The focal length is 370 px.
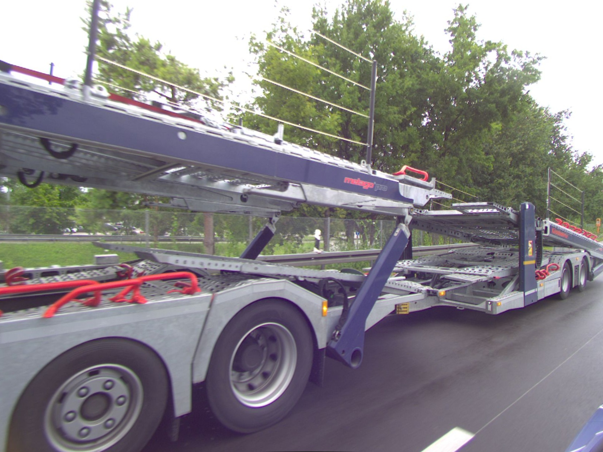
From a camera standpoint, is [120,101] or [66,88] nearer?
[66,88]

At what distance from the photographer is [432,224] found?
27.6 ft

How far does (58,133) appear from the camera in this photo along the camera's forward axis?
6.62ft

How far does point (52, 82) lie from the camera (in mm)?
1899

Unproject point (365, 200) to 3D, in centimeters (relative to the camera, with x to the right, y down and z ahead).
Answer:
(58, -22, 341)

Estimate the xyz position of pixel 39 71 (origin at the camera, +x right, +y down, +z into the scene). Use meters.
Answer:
(-1.29, -0.73, 1.87)

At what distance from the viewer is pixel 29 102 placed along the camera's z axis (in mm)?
1841

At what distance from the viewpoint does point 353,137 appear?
330 centimetres

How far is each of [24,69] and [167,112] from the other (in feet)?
2.30

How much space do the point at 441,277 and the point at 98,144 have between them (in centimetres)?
597

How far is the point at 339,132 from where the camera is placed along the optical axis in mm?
3191

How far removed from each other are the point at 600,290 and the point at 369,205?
7.78m

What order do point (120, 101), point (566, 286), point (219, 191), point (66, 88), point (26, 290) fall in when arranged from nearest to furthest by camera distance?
point (66, 88) → point (120, 101) → point (26, 290) → point (219, 191) → point (566, 286)

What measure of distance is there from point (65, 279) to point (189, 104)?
2.44 meters

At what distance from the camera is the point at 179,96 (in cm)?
231

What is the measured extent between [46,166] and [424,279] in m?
6.89

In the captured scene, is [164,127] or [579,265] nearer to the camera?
[164,127]

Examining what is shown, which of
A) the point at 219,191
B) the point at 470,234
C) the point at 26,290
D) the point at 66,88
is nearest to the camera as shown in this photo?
the point at 66,88

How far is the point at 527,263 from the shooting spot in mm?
6076

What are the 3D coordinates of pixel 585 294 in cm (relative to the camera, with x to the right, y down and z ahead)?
(605, 141, 783)

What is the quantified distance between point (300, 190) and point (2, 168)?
299 centimetres

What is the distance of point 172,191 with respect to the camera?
4.81 metres

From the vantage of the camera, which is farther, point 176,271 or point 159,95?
point 176,271
